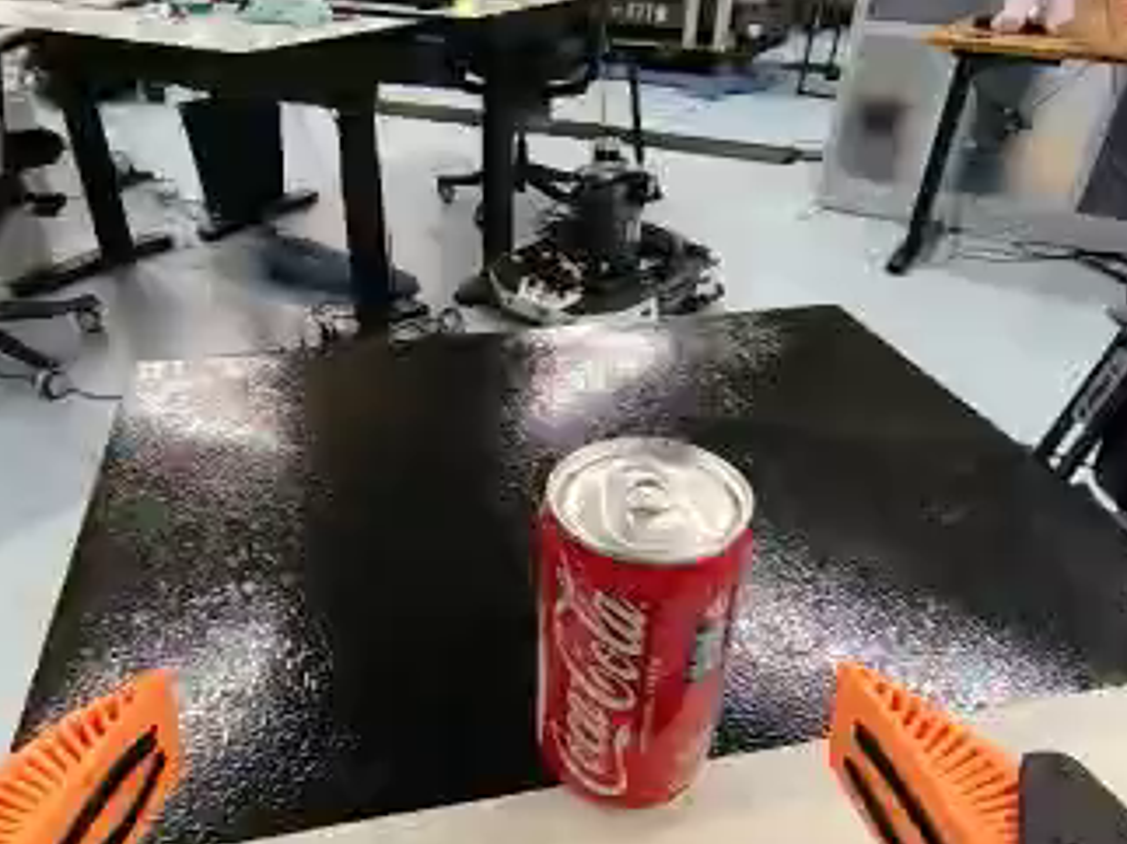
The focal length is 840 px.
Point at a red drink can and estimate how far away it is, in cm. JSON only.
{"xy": [642, 632], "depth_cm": 21.3}
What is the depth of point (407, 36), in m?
1.789
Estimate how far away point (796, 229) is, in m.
3.203
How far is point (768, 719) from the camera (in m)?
0.290
